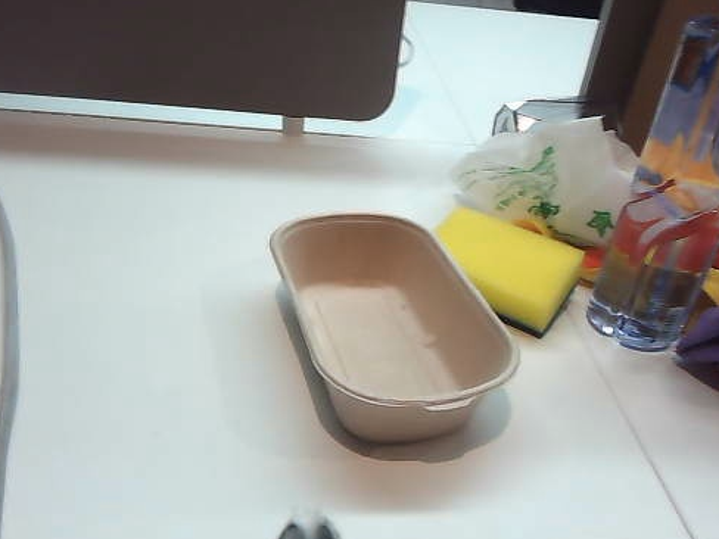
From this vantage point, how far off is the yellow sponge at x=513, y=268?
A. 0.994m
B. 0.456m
B. 0.456m
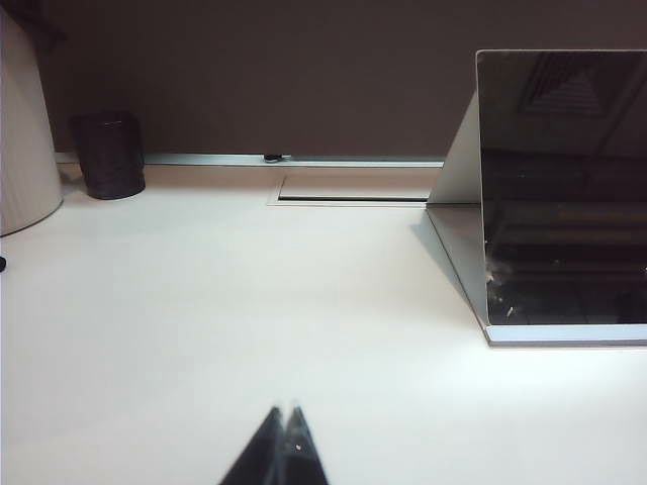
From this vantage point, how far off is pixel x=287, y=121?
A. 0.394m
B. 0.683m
B. 0.683m
